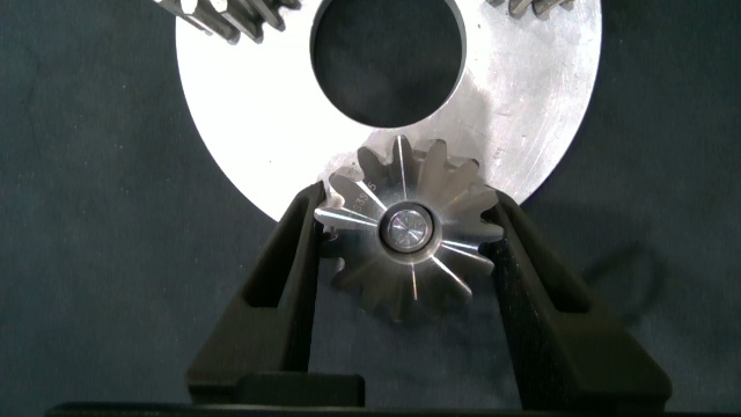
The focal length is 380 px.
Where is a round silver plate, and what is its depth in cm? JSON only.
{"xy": [281, 139], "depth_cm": 12.4}
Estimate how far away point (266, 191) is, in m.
0.13
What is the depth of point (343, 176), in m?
0.10
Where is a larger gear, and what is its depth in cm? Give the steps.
Pixel: (402, 214)
Edges: (394, 140), (424, 308)
Size in pixels = √((424 − 394)² + (308 − 140)²) = 171 px
True size ≈ 4.6 cm
Distance from the camera = focal length × true size / size in pixels = 380 × 4.6 / 171 = 10.2 cm
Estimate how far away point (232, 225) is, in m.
0.14
